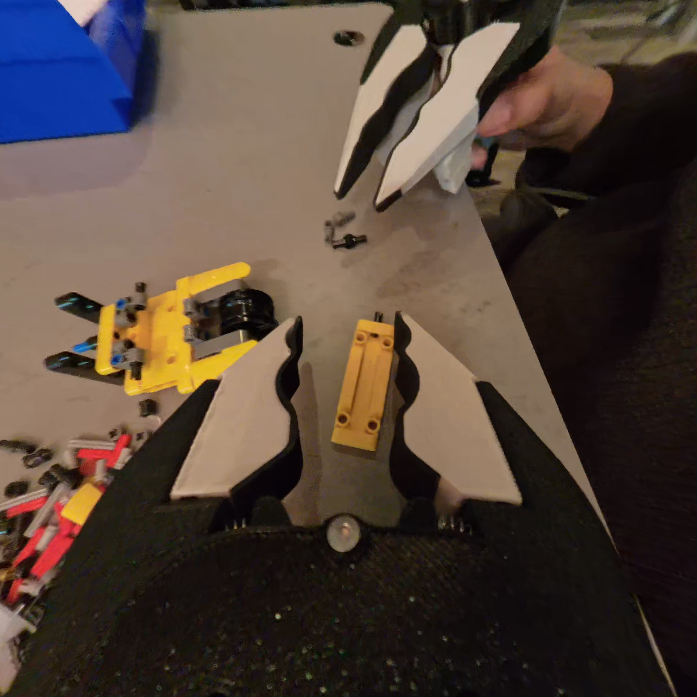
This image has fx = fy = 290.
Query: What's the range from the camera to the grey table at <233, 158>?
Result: That's 24.0 cm.
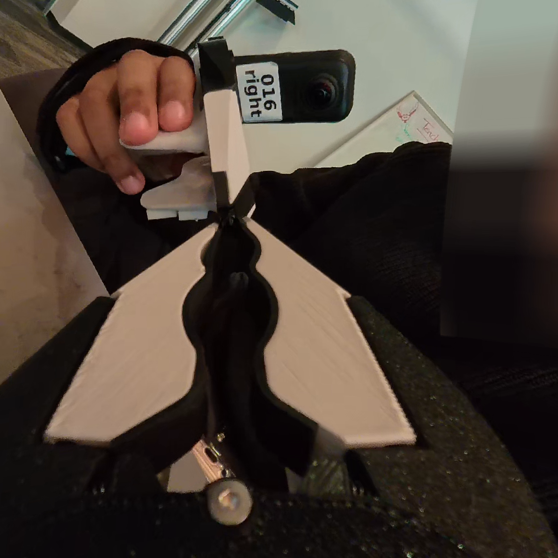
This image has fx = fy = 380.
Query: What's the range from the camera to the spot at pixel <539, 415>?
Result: That's 27.5 cm.
